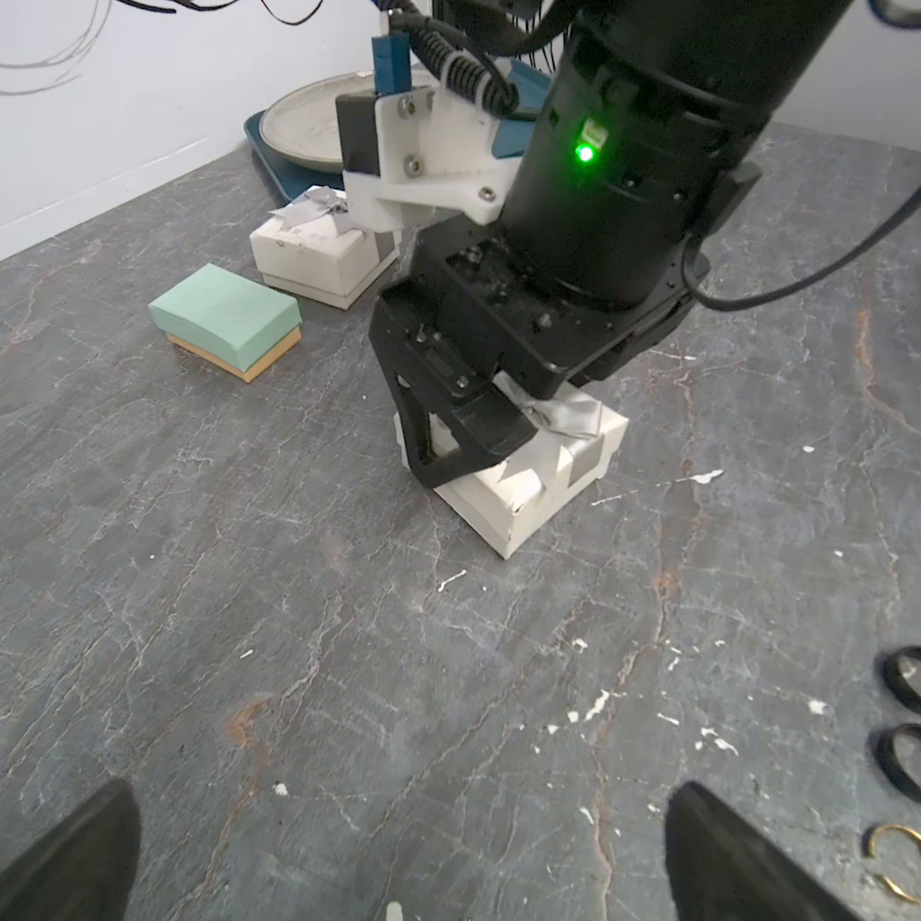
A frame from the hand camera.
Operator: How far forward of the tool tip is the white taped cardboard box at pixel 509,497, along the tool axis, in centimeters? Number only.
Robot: 13
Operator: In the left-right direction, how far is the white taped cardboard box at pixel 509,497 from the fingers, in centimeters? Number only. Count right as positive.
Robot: +4
